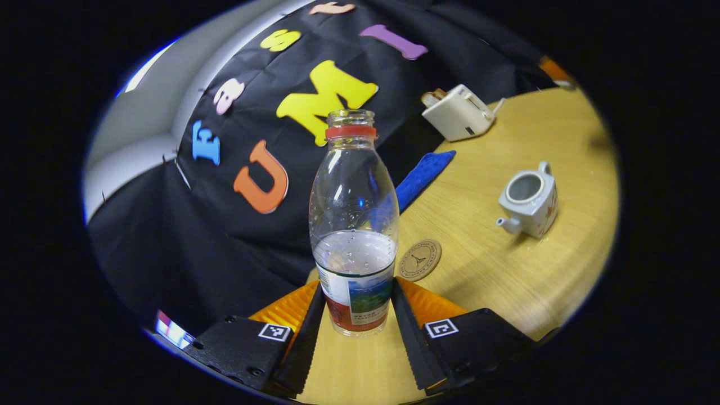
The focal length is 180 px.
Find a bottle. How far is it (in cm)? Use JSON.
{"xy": [353, 217], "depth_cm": 9.4}
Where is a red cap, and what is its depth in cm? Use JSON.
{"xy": [363, 131], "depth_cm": 9.2}
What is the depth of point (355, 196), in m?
0.09
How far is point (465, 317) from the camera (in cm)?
6.2
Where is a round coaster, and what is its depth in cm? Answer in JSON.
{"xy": [418, 262], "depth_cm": 25.9}
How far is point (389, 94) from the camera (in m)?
0.53
